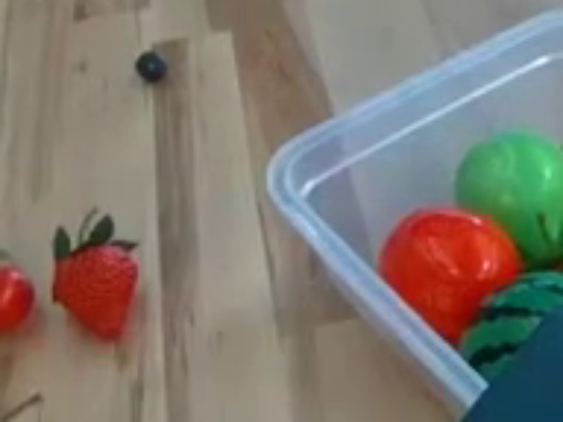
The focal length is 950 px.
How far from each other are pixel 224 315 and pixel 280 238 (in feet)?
0.147

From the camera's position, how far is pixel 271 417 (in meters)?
0.363

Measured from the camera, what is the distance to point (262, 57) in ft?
1.753

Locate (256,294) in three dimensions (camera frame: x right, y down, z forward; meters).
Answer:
(-0.008, 0.034, 0.408)

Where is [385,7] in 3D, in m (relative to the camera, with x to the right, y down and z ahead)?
(0.060, -0.117, 0.550)

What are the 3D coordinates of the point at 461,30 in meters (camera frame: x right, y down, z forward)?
(0.100, -0.100, 0.523)

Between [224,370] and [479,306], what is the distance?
107mm

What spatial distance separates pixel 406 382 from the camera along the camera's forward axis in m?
0.361

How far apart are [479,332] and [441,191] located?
0.130m

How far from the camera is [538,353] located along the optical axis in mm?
87

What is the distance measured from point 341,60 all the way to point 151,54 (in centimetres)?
10.0

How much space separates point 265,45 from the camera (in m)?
0.541

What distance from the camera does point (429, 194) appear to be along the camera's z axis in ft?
1.371

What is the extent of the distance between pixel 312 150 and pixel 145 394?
11.2 centimetres

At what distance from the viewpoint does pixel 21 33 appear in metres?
0.590

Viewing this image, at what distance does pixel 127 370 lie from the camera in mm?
392

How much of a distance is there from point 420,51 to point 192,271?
0.591 ft

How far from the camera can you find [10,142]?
1.689 ft
